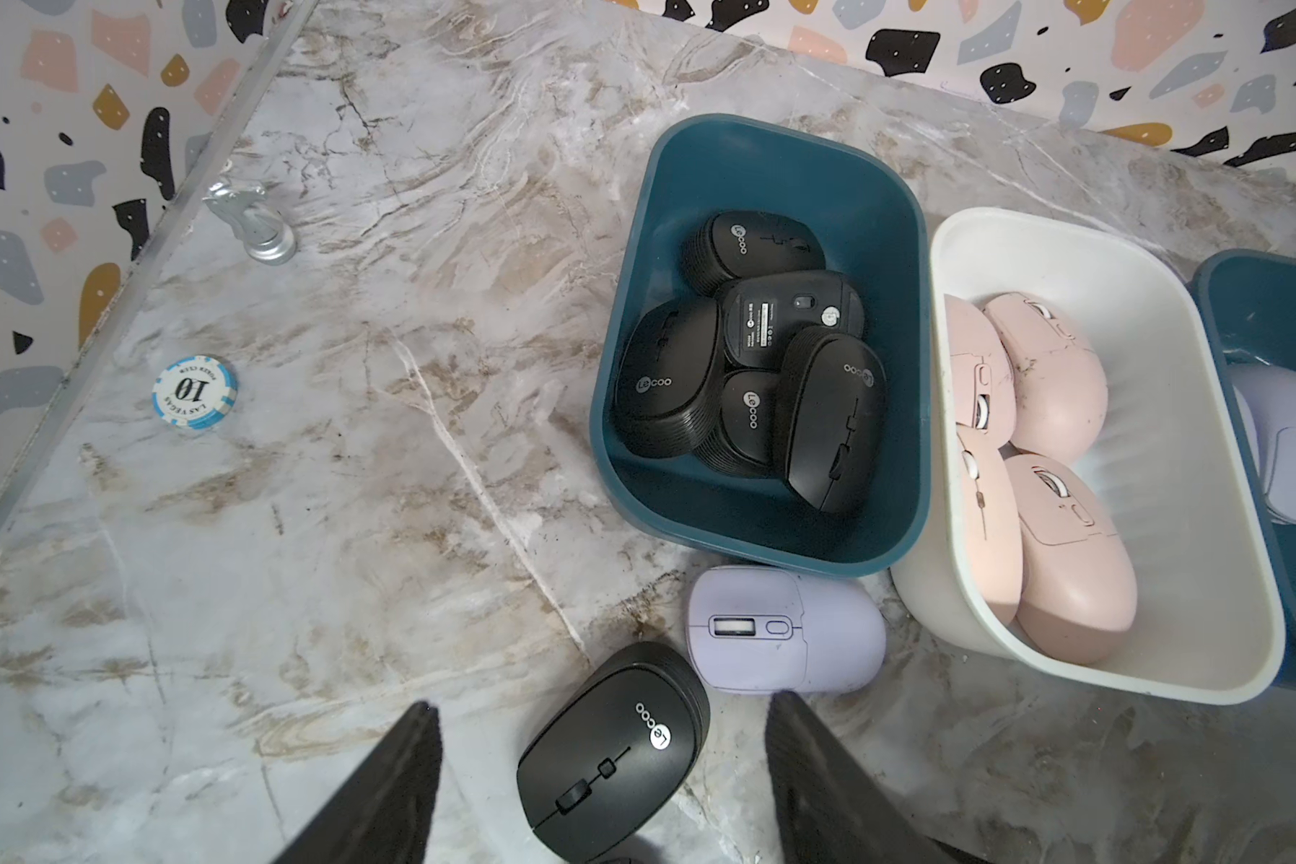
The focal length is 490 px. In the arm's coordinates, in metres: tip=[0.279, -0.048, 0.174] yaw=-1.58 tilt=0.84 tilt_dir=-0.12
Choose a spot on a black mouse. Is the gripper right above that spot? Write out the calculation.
Black mouse: at (610, 757)
Going straight down, the gripper lands at: (558, 675)
Error right in the image ≈ 0.023 m
Error up in the image ≈ -0.031 m
Image right, in the arm's axes = (cos(yaw), sin(yaw)) = (cos(-1.58), sin(-1.58)) = (-0.009, -1.000)
Image up, in the arm's axes = (-sin(yaw), cos(yaw)) = (1.000, -0.009)
Move = error right × image right + error up × image up = 0.023 × (-0.009, -1.000) + (-0.031) × (1.000, -0.009) = (-0.031, -0.023) m
Target = tip + move = (0.279, -0.048) + (-0.031, -0.023) = (0.248, -0.071) m
Distance to move = √((-0.031)² + (-0.023)²) = 0.039 m
Lined up (within 0.02 m)? 0.039 ≥ 0.02, so no
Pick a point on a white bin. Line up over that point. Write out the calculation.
White bin: at (1163, 468)
Going straight down, the gripper lands at: (558, 675)
Error right in the image ≈ 0.342 m
Error up in the image ≈ 0.099 m
Image right, in the arm's axes = (cos(yaw), sin(yaw)) = (cos(-1.58), sin(-1.58)) = (-0.009, -1.000)
Image up, in the arm's axes = (-sin(yaw), cos(yaw)) = (1.000, -0.009)
Move = error right × image right + error up × image up = 0.342 × (-0.009, -1.000) + 0.099 × (1.000, -0.009) = (0.096, -0.343) m
Target = tip + move = (0.279, -0.048) + (0.096, -0.343) = (0.375, -0.391) m
Distance to move = √(0.096² + (-0.343)²) = 0.356 m
Lined up before the move (within 0.02 m)? 0.356 ≥ 0.02, so no
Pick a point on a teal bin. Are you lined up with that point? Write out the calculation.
Teal bin: at (726, 162)
Going straight down, the gripper lands at: (558, 675)
Error right in the image ≈ 0.098 m
Error up in the image ≈ 0.279 m
Image right, in the arm's axes = (cos(yaw), sin(yaw)) = (cos(-1.58), sin(-1.58)) = (-0.009, -1.000)
Image up, in the arm's axes = (-sin(yaw), cos(yaw)) = (1.000, -0.009)
Move = error right × image right + error up × image up = 0.098 × (-0.009, -1.000) + 0.279 × (1.000, -0.009) = (0.278, -0.101) m
Target = tip + move = (0.279, -0.048) + (0.278, -0.101) = (0.557, -0.149) m
Distance to move = √(0.278² + (-0.101)²) = 0.296 m
Lined up (within 0.02 m)? 0.296 ≥ 0.02, so no
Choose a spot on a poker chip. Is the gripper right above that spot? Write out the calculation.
Poker chip: at (196, 387)
Going straight down, the gripper lands at: (558, 675)
Error right in the image ≈ -0.205 m
Error up in the image ≈ 0.141 m
Image right, in the arm's axes = (cos(yaw), sin(yaw)) = (cos(-1.58), sin(-1.58)) = (-0.009, -1.000)
Image up, in the arm's axes = (-sin(yaw), cos(yaw)) = (1.000, -0.009)
Move = error right × image right + error up × image up = -0.205 × (-0.009, -1.000) + 0.141 × (1.000, -0.009) = (0.143, 0.204) m
Target = tip + move = (0.279, -0.048) + (0.143, 0.204) = (0.422, 0.156) m
Distance to move = √(0.143² + 0.204²) = 0.249 m
Lined up (within 0.02 m)? 0.249 ≥ 0.02, so no
